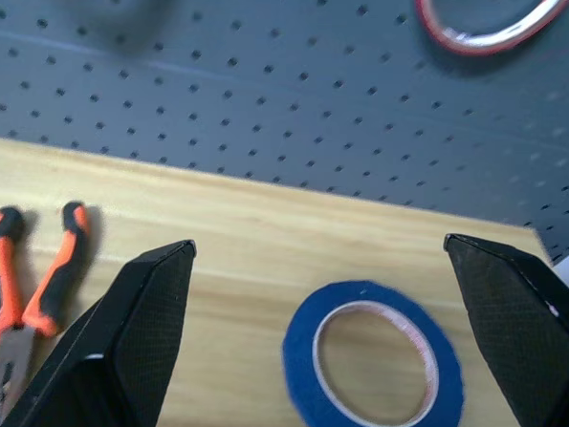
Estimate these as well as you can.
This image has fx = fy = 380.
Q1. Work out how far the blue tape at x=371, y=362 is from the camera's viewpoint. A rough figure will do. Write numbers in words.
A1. two hundred thirty-four millimetres

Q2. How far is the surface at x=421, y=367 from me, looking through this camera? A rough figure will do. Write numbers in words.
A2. two hundred thirty-eight millimetres

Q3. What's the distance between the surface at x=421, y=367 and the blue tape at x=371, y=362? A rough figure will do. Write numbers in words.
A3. thirty-four millimetres

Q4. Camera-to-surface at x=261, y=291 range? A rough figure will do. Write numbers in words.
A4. two hundred fifty-four millimetres

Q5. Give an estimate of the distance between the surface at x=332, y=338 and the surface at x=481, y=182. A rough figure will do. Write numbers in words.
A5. one hundred eighty-nine millimetres

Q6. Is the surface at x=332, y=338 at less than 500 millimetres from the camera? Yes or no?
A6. yes

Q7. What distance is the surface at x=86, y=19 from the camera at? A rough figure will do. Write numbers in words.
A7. two hundred twenty-eight millimetres

